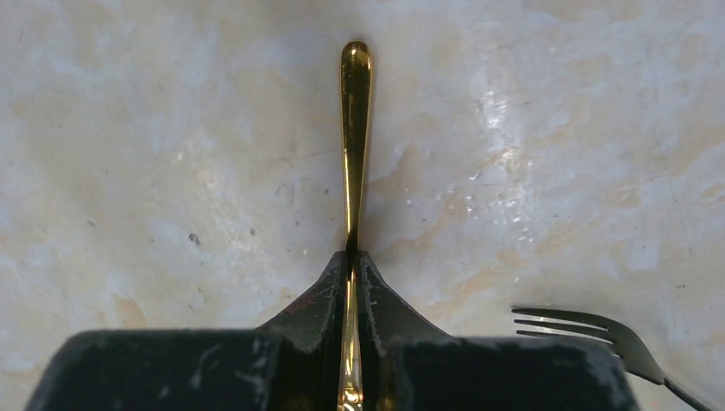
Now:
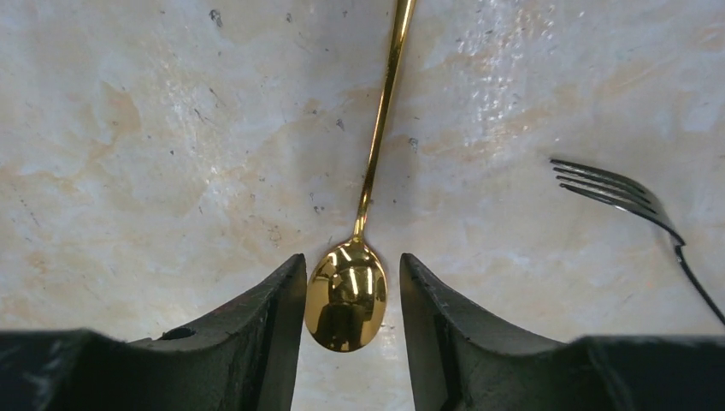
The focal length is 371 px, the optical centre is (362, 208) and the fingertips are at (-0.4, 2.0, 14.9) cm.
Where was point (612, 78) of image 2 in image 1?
[547, 238]
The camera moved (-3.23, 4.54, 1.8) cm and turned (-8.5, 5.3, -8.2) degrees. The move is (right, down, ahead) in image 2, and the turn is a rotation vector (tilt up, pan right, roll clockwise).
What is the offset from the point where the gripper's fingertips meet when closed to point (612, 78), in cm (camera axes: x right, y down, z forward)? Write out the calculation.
In image 1: (547, 238)
Lens distortion: small
With the camera's turn undone = (547, 238) rotated by (8.5, -5.3, 8.2) degrees = (503, 205)
Parallax in y = 205 - 78 = 127 px
Pixels from centre = 205 - 208 = -3 px
Depth = (focal length * move down - pixels from centre * move ahead) / parallax = (371 * 4.54 - (-3) * 1.8) / 127 = (1684.34 - (-5.4)) / 127 = 1689.74 / 127 = 13.3 cm
Right of the camera = (x - centre x) * depth / focal length = (612 - 362) * 13.3 / 371 = 9.0 cm
Down from the camera = (y - centre y) * depth / focal length = (78 - 208) * 13.3 / 371 = -4.7 cm
Offset = (right, down, depth) - fingertips = (9.0, -4.7, 13.3) - (-0.4, 2.0, 14.9) = (9.4, -6.7, -1.6) cm
Between the fingers? no
